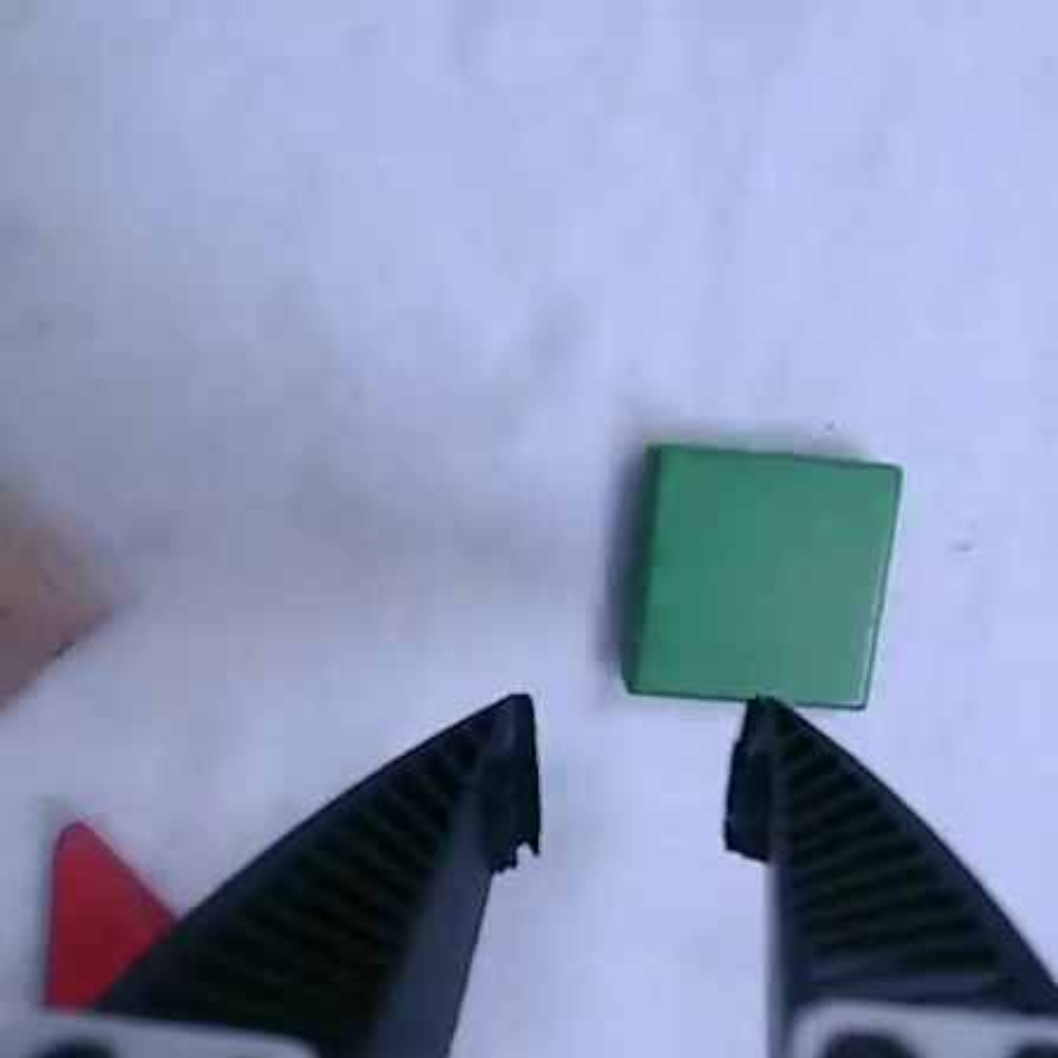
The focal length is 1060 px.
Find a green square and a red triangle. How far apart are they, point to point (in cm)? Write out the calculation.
Green square: at (768, 575), depth ≈ 14.5 cm
Red triangle: at (98, 917), depth ≈ 15.2 cm
Difference across the image ≈ 10.6 cm
Depth difference = 15.2 − 14.5 = 0.7 cm
Distance = √(difference across the image² + depth difference²) = √(10.6² + 0.7²) = 10.6 cm
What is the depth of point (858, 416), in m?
0.152
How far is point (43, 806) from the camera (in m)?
0.155
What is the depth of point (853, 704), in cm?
14.9
